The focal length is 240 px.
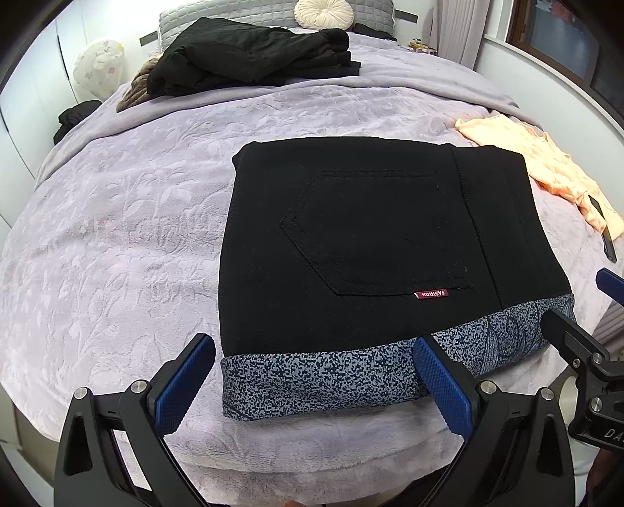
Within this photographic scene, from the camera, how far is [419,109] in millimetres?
309

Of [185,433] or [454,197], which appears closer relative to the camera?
[185,433]

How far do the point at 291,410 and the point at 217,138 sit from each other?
31.1 cm

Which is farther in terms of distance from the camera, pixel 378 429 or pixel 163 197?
pixel 163 197

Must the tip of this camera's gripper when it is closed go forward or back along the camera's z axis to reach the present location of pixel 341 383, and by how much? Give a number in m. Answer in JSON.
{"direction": "back", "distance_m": 0.030}

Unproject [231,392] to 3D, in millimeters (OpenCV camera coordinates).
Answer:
(-41, 63, 102)

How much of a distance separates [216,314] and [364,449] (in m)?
0.130

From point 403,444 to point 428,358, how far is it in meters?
0.070

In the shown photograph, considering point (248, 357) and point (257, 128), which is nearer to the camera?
point (248, 357)

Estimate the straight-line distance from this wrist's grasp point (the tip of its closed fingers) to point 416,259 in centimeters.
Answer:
7.2

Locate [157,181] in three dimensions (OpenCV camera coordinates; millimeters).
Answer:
(-182, -97, 224)

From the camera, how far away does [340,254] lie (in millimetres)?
133

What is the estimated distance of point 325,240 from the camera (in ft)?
0.448

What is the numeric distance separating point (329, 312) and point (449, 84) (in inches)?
25.09

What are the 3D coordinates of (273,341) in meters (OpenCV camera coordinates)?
(-0.020, 0.038, 0.112)

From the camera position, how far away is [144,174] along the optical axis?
233 millimetres

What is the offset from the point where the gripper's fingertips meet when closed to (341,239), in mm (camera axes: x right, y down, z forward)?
(16, -49, 6)

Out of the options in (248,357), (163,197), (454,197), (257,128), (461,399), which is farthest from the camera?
(257,128)

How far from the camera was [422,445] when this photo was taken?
10.6cm

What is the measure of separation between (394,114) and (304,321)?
336mm

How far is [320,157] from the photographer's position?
0.546 feet

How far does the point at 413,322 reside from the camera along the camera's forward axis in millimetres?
115

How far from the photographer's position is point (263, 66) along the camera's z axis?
1.061 feet

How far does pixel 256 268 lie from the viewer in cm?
13.0

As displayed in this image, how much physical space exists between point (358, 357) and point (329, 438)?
60 millimetres

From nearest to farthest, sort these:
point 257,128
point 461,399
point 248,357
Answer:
point 461,399 < point 248,357 < point 257,128

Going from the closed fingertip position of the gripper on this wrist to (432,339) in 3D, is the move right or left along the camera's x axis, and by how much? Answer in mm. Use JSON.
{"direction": "right", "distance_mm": 56}
